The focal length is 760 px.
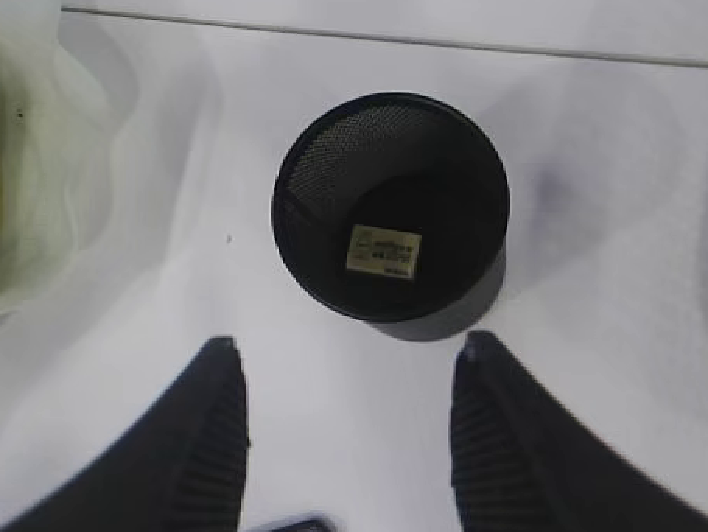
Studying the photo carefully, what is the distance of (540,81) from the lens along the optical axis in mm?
365

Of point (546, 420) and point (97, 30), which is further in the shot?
point (97, 30)

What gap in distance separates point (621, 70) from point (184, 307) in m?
0.240

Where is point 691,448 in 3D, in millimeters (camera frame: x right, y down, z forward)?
(138, 74, 325)

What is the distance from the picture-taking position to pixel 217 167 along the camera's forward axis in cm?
39.2

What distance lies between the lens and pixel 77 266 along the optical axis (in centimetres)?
39.7

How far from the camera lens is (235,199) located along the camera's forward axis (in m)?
0.386

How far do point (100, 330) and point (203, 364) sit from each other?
0.301 m

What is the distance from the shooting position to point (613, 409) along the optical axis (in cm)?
33.3

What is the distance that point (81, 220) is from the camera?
0.402 metres

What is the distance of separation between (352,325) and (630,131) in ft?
0.518

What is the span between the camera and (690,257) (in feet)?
1.107

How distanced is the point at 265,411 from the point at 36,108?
210mm

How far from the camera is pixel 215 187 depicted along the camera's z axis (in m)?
0.390

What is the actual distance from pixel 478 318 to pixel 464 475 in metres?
0.235

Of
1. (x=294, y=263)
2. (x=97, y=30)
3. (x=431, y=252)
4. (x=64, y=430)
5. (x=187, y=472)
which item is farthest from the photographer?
(x=97, y=30)

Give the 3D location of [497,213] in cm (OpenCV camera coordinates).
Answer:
(4.9, -1.8, 26.1)

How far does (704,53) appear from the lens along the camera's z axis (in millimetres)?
351

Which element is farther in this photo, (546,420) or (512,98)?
(512,98)

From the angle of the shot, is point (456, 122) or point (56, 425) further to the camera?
point (56, 425)

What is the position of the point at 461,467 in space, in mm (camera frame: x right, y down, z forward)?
(16, 29, 114)

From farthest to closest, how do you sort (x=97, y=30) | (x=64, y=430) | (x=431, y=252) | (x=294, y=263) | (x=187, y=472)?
(x=97, y=30) > (x=64, y=430) > (x=431, y=252) > (x=294, y=263) > (x=187, y=472)

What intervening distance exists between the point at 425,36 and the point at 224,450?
316 mm
